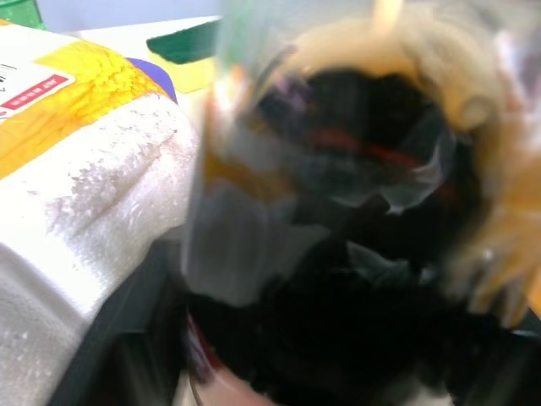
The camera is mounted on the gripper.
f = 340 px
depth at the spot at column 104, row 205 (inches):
3.8
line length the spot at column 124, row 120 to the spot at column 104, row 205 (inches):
1.2
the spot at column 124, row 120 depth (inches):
4.3
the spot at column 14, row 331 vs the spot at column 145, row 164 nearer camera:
spot at column 14, row 331
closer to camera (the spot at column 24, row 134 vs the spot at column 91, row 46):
spot at column 24, row 134
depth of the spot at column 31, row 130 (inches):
3.8
